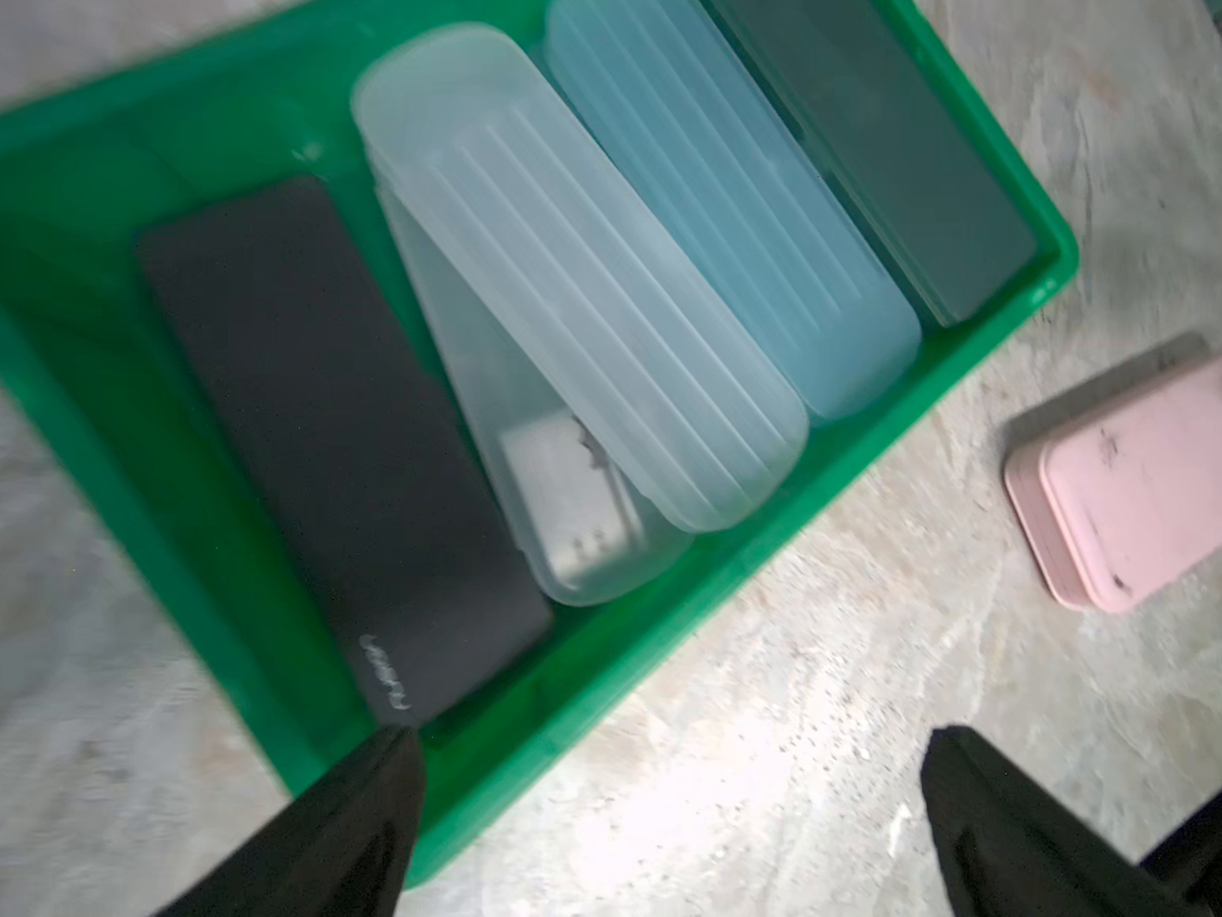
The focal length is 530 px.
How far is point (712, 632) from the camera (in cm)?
24.9
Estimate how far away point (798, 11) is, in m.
0.262
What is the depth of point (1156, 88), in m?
0.382
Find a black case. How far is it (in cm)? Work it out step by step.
Location: (338, 418)
Opposite edges: (223, 202), (479, 685)
Size in pixels = sqrt((479 - 223)**2 + (685 - 202)**2) = 547 px
Actual size ~ 19.2 cm
Distance = focal length * actual size / size in pixels = 530 * 19.2 / 547 = 18.6 cm
